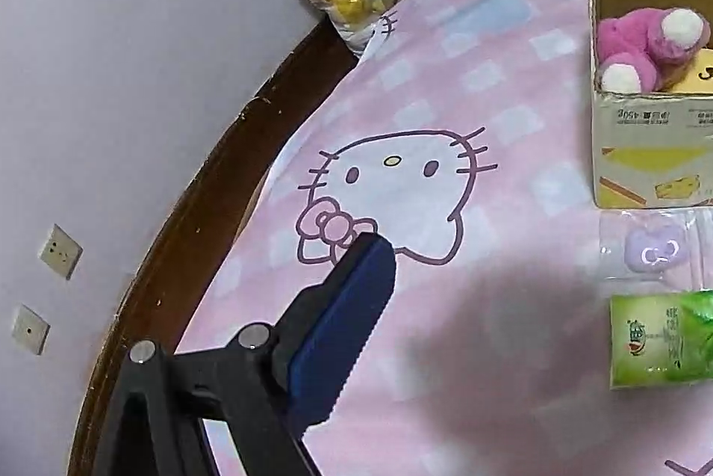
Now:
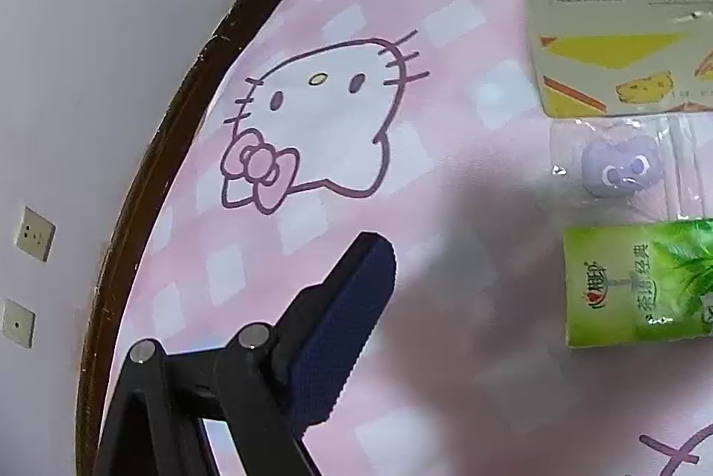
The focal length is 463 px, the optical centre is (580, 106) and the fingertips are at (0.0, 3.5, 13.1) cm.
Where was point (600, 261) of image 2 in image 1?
[640, 320]
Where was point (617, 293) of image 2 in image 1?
[653, 344]
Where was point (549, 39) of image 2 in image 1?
[608, 149]
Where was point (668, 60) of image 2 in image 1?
[697, 166]
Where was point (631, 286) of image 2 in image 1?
[664, 339]
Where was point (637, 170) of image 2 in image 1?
[669, 251]
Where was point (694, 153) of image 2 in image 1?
out of view
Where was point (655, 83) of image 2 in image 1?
[685, 183]
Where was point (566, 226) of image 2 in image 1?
[612, 294]
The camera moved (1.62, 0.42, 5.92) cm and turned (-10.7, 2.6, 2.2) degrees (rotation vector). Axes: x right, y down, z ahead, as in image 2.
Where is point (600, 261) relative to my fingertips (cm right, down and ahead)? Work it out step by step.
In image 1: (640, 320)
Lens distortion: too large to triangulate
Estimated depth ≈ 18.6 cm
Right of the camera ≈ 0.9 cm
Down from the camera ≈ 6.5 cm
Offset = (right, down, depth) − fingertips = (0.9, 6.5, 18.6) − (0.0, 3.5, 13.1) = (0.9, 3.0, 5.5) cm
Between the fingers? no
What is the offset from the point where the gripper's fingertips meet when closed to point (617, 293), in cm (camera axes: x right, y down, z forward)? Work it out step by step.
In image 1: (653, 344)
Lens distortion: too large to triangulate
Estimated depth ≈ 17.9 cm
Right of the camera ≈ 1.6 cm
Down from the camera ≈ 7.7 cm
Offset = (right, down, depth) − fingertips = (1.6, 7.7, 17.9) − (0.0, 3.5, 13.1) = (1.6, 4.2, 4.8) cm
Between the fingers? no
